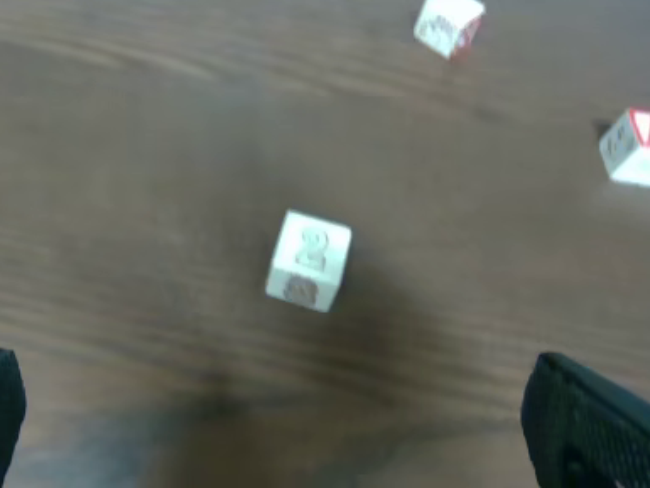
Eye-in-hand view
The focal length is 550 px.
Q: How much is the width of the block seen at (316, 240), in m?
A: approx. 0.031 meters
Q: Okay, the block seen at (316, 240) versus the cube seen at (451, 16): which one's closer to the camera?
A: the block
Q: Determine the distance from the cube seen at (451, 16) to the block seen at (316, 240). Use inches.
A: approx. 7.8 inches
